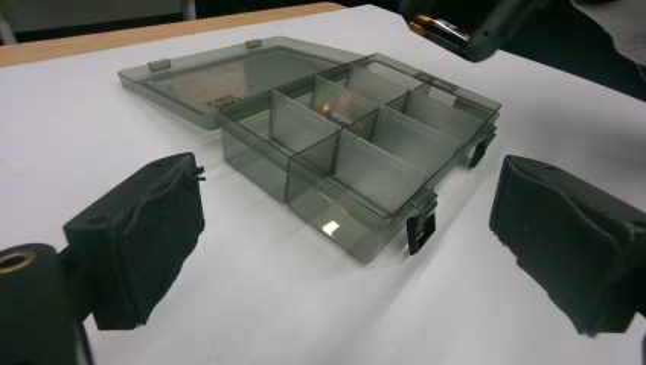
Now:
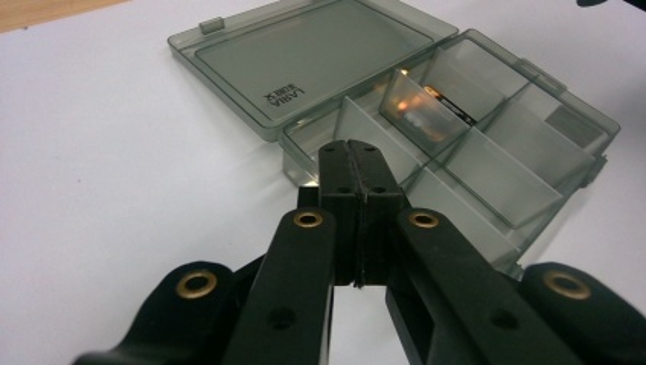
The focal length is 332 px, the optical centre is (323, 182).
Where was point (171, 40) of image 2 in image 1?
[121, 72]
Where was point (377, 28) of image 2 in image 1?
[305, 66]
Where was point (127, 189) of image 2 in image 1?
[71, 178]
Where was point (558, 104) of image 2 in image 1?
[454, 98]
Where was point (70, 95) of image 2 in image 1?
[20, 114]
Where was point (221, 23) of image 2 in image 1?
[168, 63]
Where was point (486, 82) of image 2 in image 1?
[392, 82]
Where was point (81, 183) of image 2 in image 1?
[23, 176]
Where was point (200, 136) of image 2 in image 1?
[146, 139]
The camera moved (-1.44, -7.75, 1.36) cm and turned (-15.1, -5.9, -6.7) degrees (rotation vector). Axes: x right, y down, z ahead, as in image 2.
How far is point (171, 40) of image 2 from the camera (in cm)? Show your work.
In image 1: (121, 72)
Lens distortion: small
With the camera's turn undone = (121, 72) rotated by (15.1, 5.9, 6.7) degrees = (161, -51)
Parallax in y = -51 - 40 = -91 px
Pixels from centre = -51 - 182 = -233 px
Depth = (focal length * move down - pixels from centre * move ahead) / parallax = (332 * (-7.75) - (-233) * 1.36) / (-91) = (-2573 - (-316.88)) / (-91) = -2256.12 / (-91) = 24.8 cm
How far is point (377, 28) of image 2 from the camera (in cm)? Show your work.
In image 1: (305, 66)
Lens distortion: small
With the camera's turn undone = (305, 66) rotated by (15.1, 5.9, 6.7) degrees = (361, -45)
Parallax in y = -45 - 28 = -73 px
Pixels from centre = -45 - 182 = -227 px
Depth = (focal length * move down - pixels from centre * move ahead) / parallax = (332 * (-7.75) - (-227) * 1.36) / (-73) = (-2573 - (-308.72)) / (-73) = -2264.28 / (-73) = 31.0 cm
